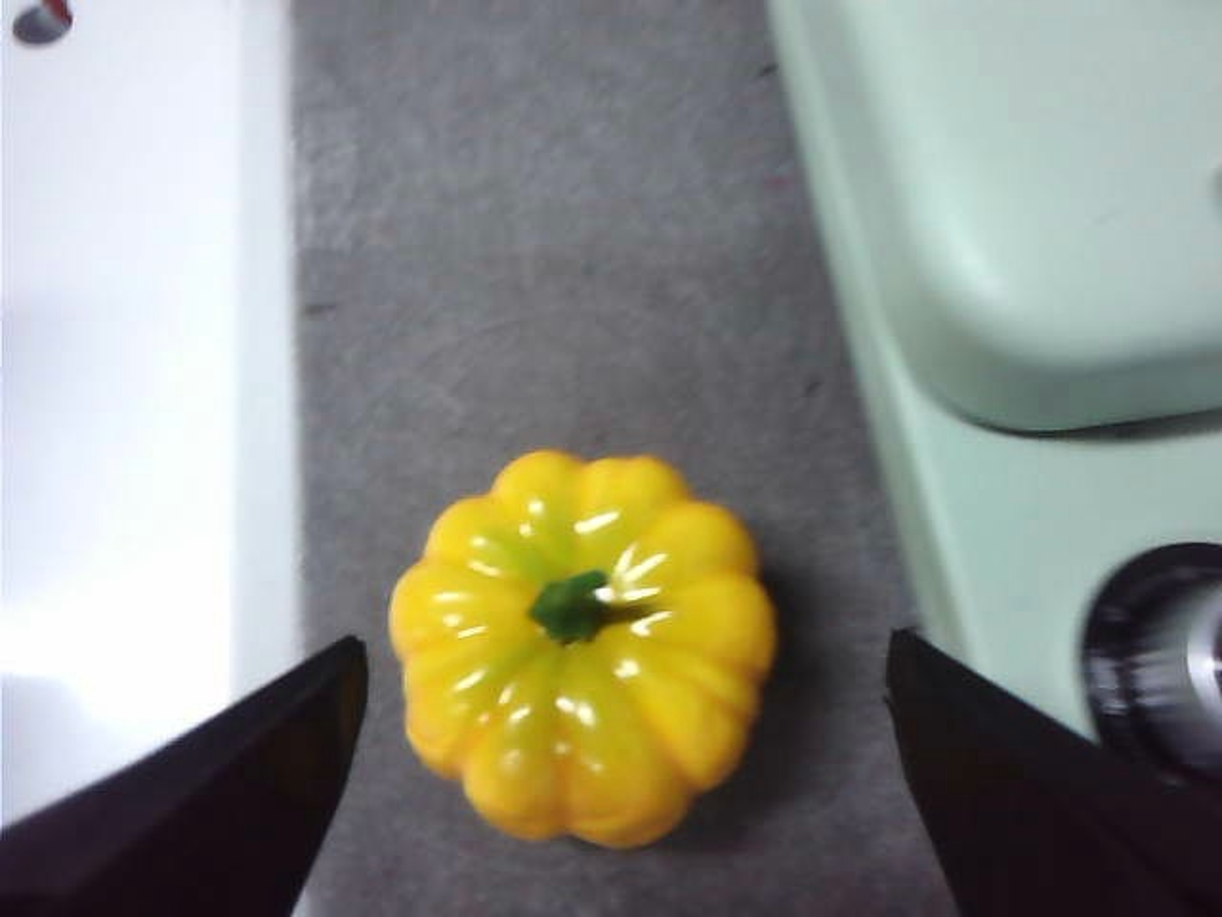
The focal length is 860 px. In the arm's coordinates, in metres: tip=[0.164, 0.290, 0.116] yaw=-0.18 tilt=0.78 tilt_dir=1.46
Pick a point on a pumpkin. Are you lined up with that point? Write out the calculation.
Pumpkin: at (583, 640)
Where the gripper would land if lowered vertically: (642, 698)
Offset right in the image ≈ -0.011 m
Offset up in the image ≈ 0.010 m
Image right, in the arm's axes = (cos(yaw), sin(yaw)) = (cos(-0.18), sin(-0.18)) = (0.984, -0.179)
Image up, in the arm's axes = (-sin(yaw), cos(yaw)) = (0.179, 0.984)
Move = offset right × image right + offset up × image up = -0.011 × (0.984, -0.179) + 0.010 × (0.179, 0.984) = (-0.009, 0.012) m
New position = tip + move = (0.164, 0.290) + (-0.009, 0.012) = (0.155, 0.302) m
Distance to move = √((-0.009)² + 0.012²) = 0.015 m
Lined up (within 0.02 m)? 0.015 < 0.02, so yes
